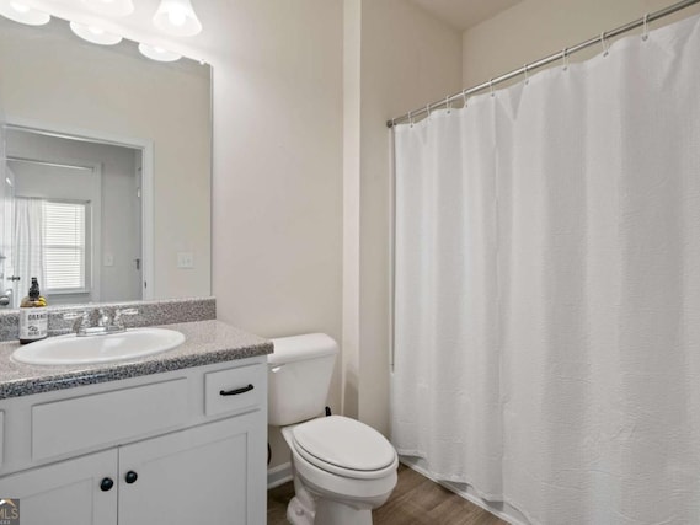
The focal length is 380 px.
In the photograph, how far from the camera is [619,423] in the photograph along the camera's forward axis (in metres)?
1.31

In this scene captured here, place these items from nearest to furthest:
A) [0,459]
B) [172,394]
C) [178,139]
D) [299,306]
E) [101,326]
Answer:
1. [0,459]
2. [172,394]
3. [101,326]
4. [178,139]
5. [299,306]

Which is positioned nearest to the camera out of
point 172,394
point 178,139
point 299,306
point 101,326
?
point 172,394

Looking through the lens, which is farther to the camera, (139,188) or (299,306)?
(299,306)

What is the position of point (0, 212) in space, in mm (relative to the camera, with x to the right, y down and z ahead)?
(-1219, -176, 1271)

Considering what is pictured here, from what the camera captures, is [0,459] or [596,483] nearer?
[0,459]

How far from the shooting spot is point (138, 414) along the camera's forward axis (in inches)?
39.6

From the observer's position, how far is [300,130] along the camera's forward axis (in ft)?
6.54

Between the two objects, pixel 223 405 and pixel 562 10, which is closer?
pixel 223 405

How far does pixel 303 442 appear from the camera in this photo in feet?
4.81

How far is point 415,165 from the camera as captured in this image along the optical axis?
205cm

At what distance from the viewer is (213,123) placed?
169 cm

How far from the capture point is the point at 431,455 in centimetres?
193

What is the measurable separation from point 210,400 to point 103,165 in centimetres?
104

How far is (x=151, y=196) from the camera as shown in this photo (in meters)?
1.57

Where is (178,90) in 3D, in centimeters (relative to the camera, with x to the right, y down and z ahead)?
(-74, -75, 162)

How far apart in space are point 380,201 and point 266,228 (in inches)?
27.0

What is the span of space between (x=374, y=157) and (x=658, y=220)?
131 centimetres

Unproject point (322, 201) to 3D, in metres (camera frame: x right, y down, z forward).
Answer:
(-0.15, -0.34, 2.08)

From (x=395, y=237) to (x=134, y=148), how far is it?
1.35 m

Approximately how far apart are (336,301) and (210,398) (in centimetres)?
109

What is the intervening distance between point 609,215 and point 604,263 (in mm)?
165

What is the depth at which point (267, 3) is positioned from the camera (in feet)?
6.09
